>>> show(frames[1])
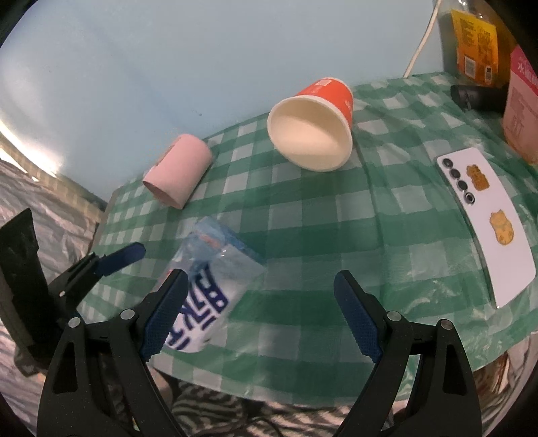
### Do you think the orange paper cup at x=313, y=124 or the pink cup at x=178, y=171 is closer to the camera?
the orange paper cup

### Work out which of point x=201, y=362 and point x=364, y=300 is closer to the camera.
point x=364, y=300

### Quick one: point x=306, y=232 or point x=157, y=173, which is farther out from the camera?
point x=157, y=173

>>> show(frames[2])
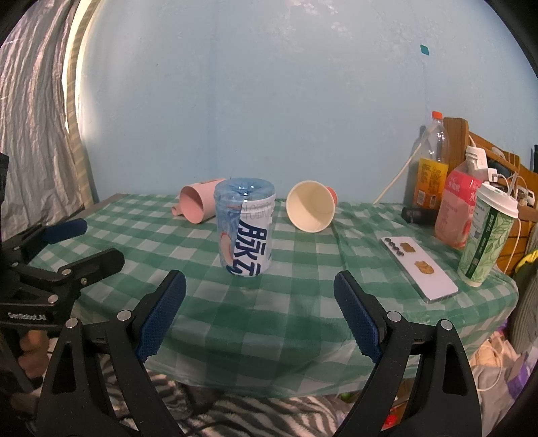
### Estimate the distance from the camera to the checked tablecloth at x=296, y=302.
20.5 cm

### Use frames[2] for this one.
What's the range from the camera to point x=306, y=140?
45.6 cm

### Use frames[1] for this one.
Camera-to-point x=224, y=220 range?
24.4 cm

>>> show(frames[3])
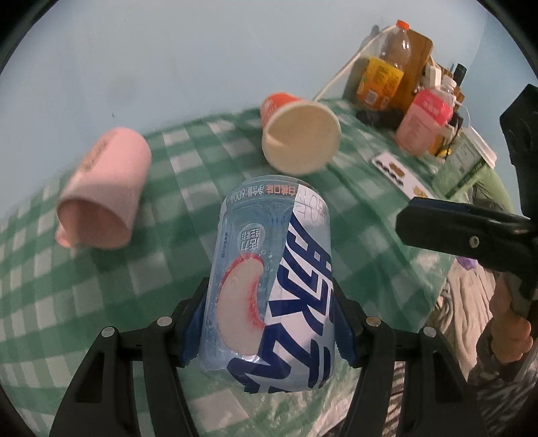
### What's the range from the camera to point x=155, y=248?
16.0 cm

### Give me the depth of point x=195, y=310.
8.3 cm

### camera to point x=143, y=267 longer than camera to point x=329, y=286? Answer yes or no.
yes

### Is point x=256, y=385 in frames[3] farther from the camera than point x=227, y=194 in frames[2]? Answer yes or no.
no

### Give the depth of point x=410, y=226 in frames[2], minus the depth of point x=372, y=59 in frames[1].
13.4 cm

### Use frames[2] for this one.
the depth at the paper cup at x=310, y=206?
37.8 cm

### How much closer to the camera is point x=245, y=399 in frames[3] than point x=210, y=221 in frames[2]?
28.1 cm

